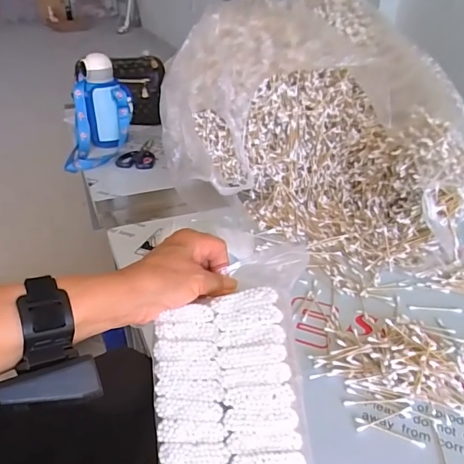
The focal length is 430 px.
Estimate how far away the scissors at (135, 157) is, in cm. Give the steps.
Opposite edges: (115, 163), (152, 144)
Actual size across the line of sight ≈ 10.5 cm
Apparent size = √((152 - 115)² + (163 - 144)²) = 42 px
Depth = focal length · actual size / apparent size = 430 · 10.5 / 42 = 107.5 cm
